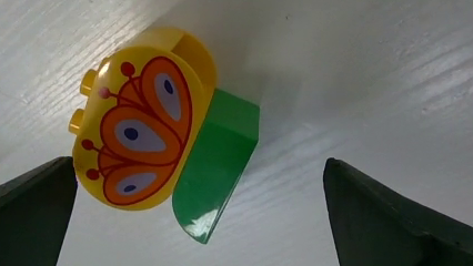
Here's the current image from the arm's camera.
After a horizontal flip (left swapped with right), which half of the image would the yellow brick @ (140,135) be in, left or right? Right
Tap the green brick @ (215,161) on its right side, camera view. Does the green brick @ (215,161) end up farther or closer, relative to the yellow brick @ (140,135)? Closer
